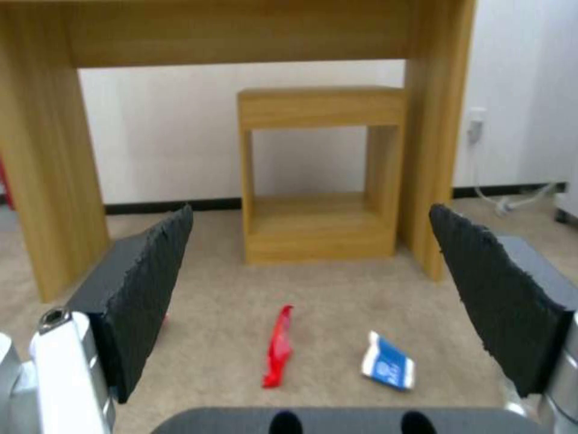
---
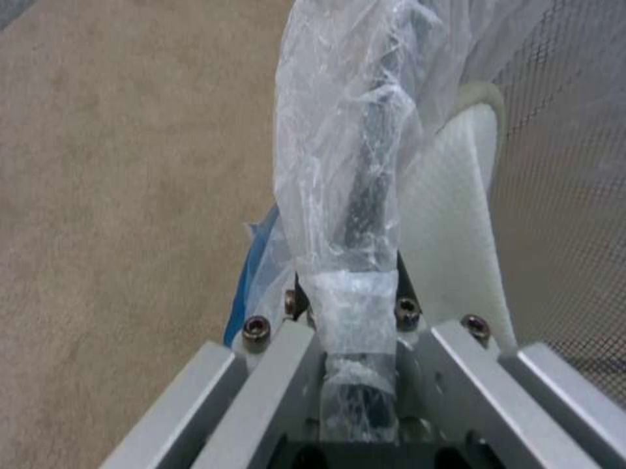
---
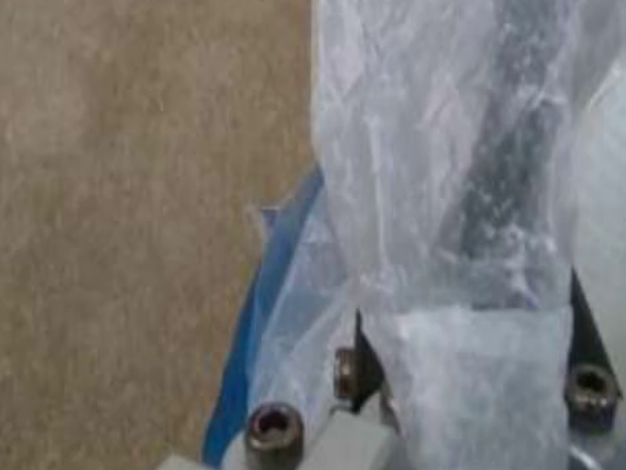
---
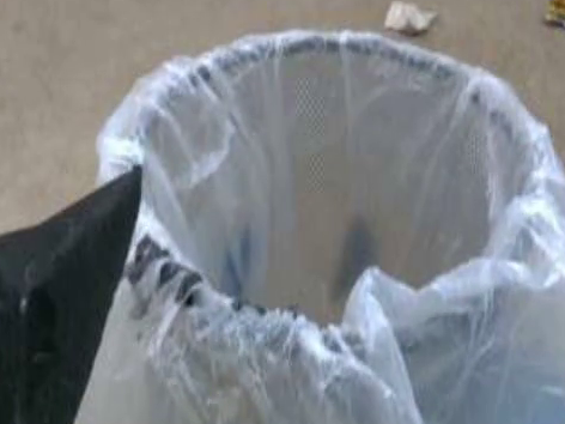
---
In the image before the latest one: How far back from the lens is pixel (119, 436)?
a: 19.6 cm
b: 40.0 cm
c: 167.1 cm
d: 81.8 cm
b
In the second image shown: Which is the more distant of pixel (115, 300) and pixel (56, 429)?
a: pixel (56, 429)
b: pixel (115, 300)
b
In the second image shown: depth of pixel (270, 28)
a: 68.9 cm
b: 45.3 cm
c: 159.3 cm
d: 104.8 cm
a
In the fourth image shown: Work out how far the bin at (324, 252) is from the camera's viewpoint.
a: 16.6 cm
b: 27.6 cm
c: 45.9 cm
c
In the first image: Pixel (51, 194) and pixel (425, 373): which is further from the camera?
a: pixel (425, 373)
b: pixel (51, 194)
b
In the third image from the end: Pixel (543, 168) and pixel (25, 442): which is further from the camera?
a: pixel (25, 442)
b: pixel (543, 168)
a
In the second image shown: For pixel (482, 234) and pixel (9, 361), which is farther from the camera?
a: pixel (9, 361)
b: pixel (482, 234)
a
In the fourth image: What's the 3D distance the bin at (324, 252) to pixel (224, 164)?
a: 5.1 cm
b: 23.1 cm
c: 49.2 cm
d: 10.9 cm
d
